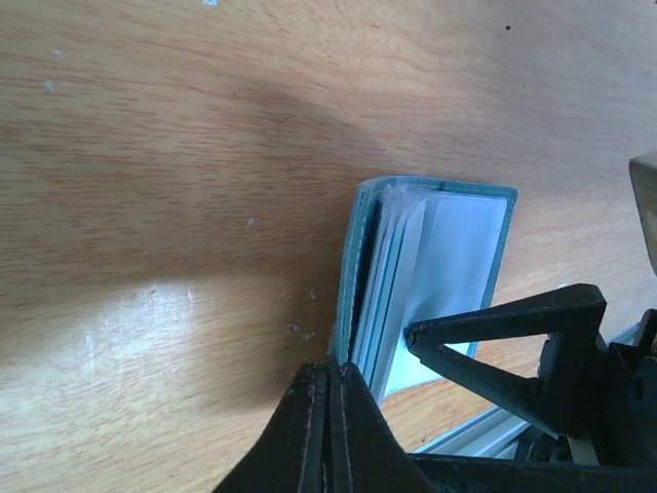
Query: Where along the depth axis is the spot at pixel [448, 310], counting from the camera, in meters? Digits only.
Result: 0.199
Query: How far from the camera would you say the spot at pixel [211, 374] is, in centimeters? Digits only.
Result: 13.4
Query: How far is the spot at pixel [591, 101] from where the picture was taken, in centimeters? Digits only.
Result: 24.7
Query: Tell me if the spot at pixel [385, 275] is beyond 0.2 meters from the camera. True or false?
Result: false
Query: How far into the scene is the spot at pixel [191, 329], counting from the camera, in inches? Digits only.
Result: 4.9
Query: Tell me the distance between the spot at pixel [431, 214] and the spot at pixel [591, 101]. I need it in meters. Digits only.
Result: 0.160
